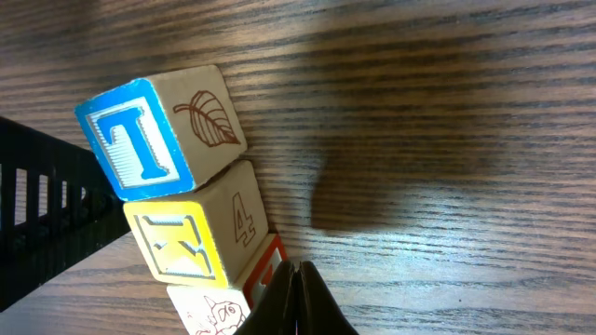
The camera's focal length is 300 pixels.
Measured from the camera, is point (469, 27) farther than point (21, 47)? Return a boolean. false
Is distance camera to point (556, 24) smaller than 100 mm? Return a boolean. true
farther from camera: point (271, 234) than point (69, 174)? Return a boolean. true
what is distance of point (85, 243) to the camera approximately 86 mm
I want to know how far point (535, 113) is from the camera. approximately 74 mm
